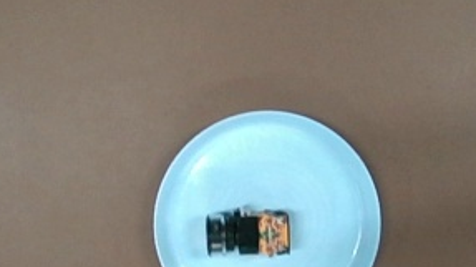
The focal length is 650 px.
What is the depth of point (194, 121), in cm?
53.3
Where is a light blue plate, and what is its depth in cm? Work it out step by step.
Position in the image: (256, 160)
Endpoints: (155, 223), (380, 223)
Span in pixels = 380 − 155 = 225 px
Actual span ≈ 18.6 cm
Depth = focal length × actual span ÷ span in pixels = 650 × 18.6 ÷ 225 = 53.7 cm
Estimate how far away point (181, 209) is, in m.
0.533
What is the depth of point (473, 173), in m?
0.544
